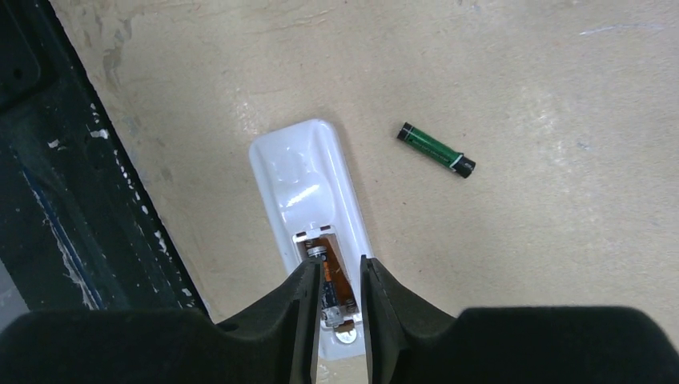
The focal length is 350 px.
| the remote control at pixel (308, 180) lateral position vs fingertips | Left by 17 millimetres |
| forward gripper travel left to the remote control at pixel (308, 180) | 45 millimetres |
